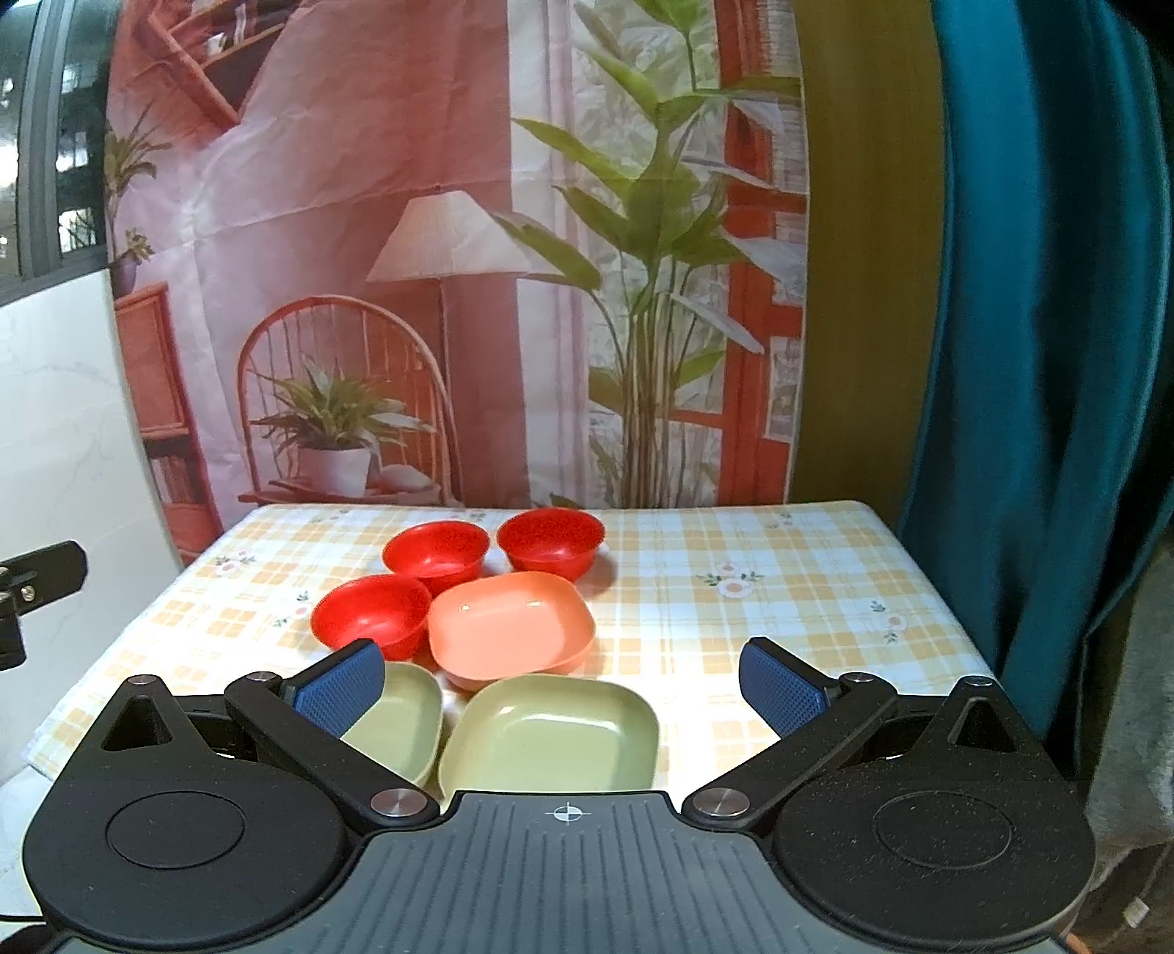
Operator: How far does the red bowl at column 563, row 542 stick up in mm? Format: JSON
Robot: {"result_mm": 49}
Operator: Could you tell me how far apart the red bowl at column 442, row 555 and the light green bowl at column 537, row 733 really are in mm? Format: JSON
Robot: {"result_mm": 281}
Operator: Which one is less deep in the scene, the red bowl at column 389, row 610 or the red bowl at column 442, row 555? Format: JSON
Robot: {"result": "red bowl at column 389, row 610"}
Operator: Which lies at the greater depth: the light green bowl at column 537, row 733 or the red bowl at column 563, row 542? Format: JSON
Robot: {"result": "red bowl"}
